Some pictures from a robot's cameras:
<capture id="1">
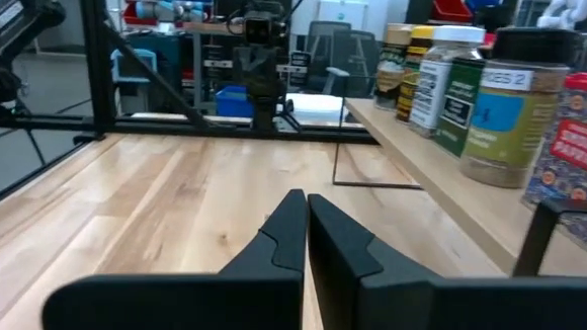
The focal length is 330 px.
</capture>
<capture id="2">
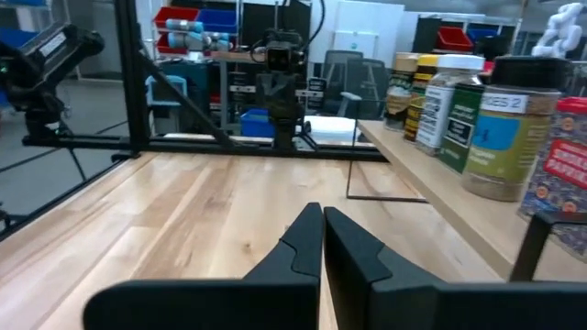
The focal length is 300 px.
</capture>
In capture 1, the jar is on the right.
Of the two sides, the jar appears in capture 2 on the right.
